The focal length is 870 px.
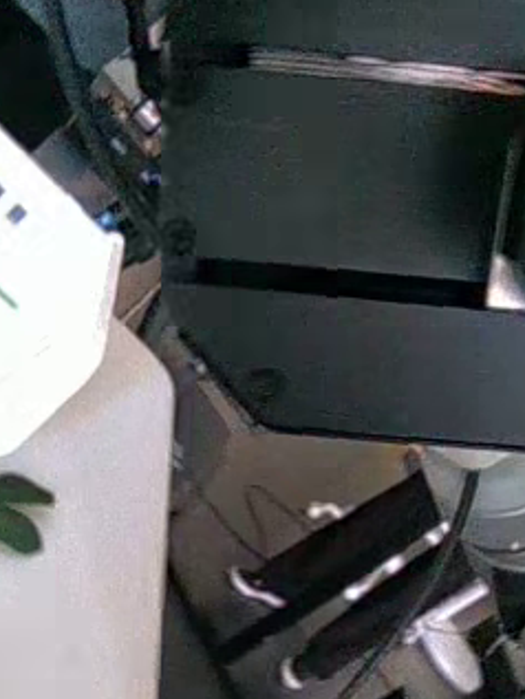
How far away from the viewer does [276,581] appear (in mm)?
2319

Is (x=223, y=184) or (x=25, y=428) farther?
(x=25, y=428)

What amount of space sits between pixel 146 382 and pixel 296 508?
100.64 inches

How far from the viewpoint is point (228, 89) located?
0.374ft

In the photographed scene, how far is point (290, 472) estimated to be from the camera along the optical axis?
3673 mm

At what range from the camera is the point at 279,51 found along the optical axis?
0.112m

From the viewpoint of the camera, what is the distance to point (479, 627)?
3715 mm

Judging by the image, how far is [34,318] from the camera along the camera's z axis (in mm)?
770

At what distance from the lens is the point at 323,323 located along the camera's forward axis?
0.121 metres

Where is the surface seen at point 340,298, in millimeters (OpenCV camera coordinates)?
(11, -7, 120)

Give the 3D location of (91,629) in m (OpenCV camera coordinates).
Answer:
(-0.119, 0.194, 0.584)

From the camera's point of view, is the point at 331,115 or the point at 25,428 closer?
the point at 331,115

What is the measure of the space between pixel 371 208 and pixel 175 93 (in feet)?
0.094

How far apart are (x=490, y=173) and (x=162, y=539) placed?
0.676 metres

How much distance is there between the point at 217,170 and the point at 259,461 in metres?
3.394

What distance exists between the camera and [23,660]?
1.675 feet

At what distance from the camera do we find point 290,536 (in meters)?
3.188

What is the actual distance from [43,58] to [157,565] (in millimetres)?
1070

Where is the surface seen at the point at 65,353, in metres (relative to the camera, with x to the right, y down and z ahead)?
(-0.139, 0.005, 0.622)

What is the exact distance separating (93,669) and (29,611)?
0.191ft

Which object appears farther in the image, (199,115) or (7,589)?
(7,589)
